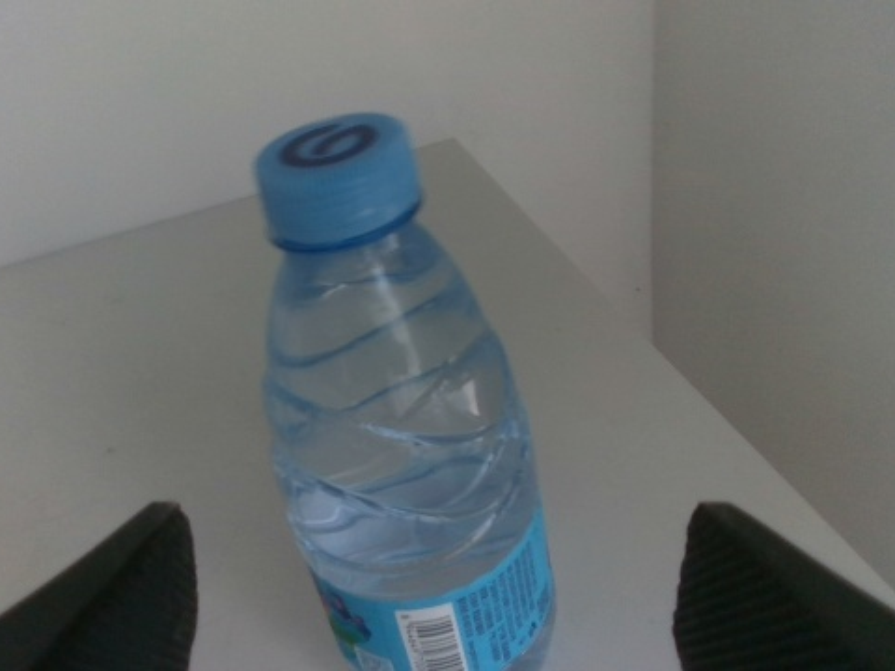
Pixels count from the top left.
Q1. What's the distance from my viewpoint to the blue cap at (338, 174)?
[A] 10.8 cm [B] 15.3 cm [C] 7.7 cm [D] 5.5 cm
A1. B

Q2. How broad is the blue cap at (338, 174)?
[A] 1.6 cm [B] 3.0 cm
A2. B

